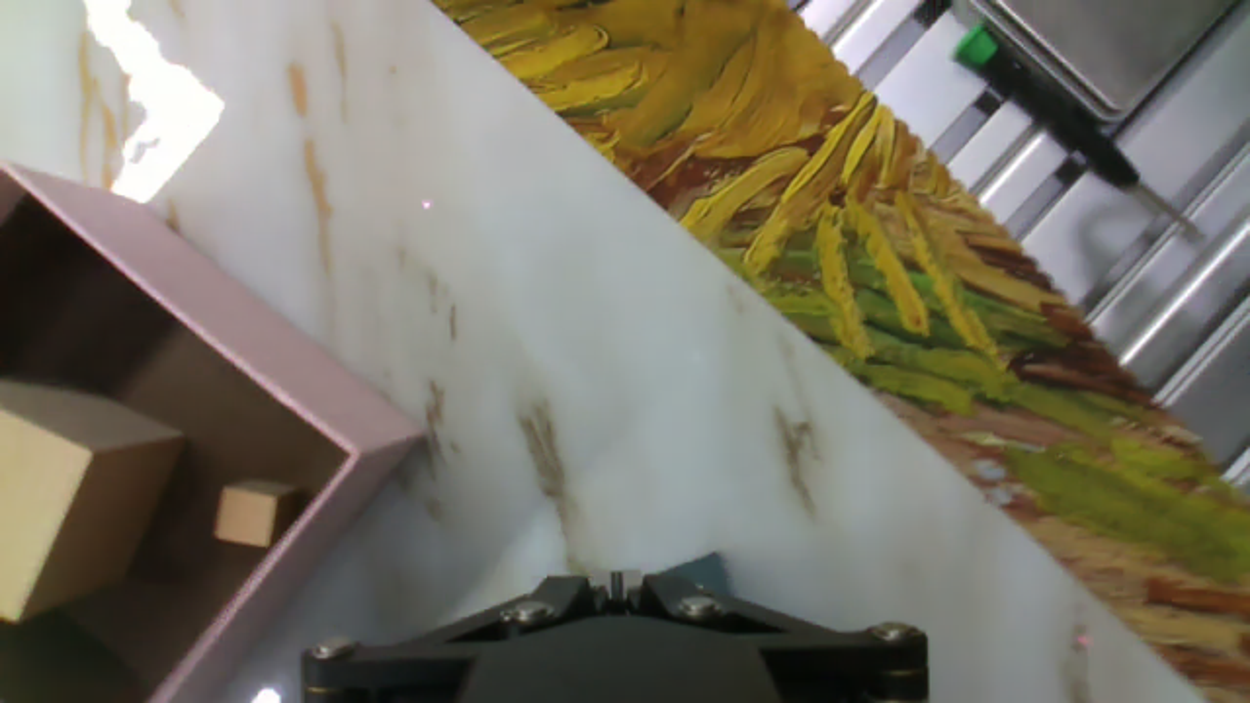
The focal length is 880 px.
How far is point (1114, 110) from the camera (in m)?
0.320
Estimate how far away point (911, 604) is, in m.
0.332
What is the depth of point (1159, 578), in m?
0.328
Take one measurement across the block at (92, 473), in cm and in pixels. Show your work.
True span ≈ 6.9 cm
Edges: (92, 397), (92, 590)
Span in pixels = 590 - 397 = 193 px
